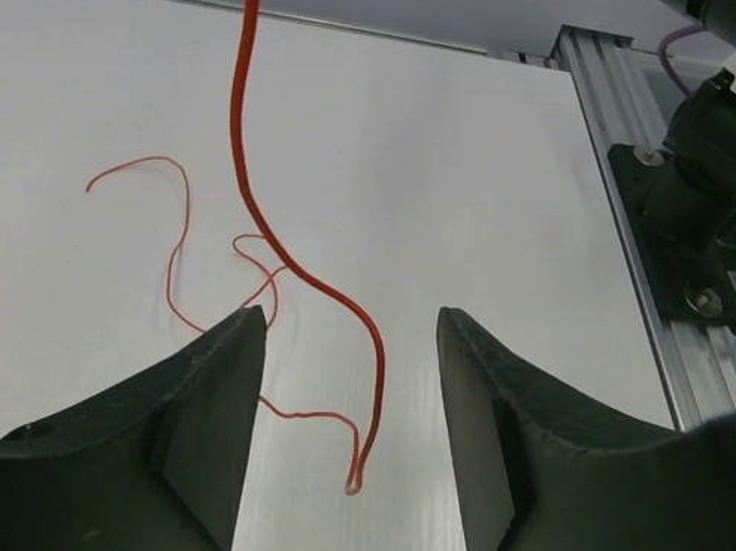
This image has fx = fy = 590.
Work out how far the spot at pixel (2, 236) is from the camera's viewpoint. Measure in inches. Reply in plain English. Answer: 15.7 inches, roughly.
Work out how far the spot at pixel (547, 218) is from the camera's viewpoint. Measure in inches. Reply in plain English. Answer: 19.6 inches, roughly.
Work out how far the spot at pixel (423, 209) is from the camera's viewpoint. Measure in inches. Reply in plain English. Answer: 18.9 inches, roughly.
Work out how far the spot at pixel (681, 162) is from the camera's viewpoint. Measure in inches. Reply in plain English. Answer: 17.7 inches, roughly.
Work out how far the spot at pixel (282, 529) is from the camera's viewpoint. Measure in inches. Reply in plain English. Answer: 12.5 inches, roughly.
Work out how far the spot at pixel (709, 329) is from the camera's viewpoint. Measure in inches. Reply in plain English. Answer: 17.8 inches, roughly.
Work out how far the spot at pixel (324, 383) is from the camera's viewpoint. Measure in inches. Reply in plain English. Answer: The depth is 14.6 inches.
